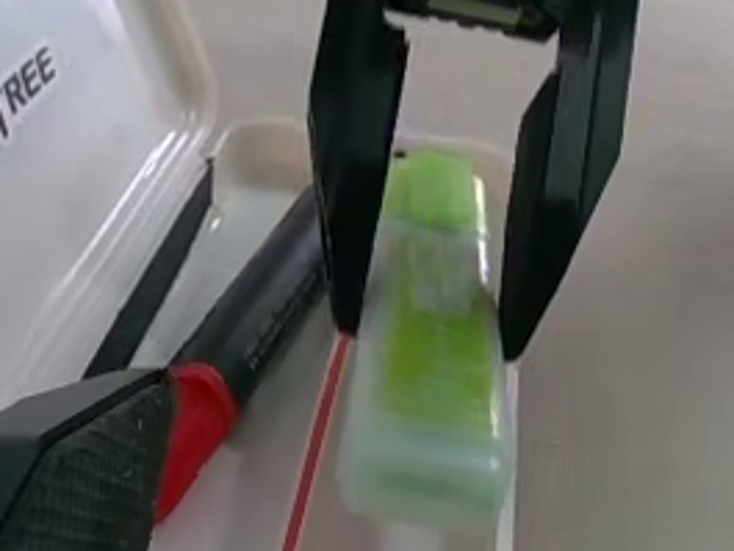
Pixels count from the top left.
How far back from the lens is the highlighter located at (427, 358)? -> Approx. 0.197 meters
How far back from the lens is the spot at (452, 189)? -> Approx. 0.255 meters
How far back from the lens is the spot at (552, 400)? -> Approx. 0.238 meters
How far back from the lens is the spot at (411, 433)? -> Approx. 0.182 meters
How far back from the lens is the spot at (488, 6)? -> Approx. 0.206 meters
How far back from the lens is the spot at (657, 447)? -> Approx. 0.225 meters
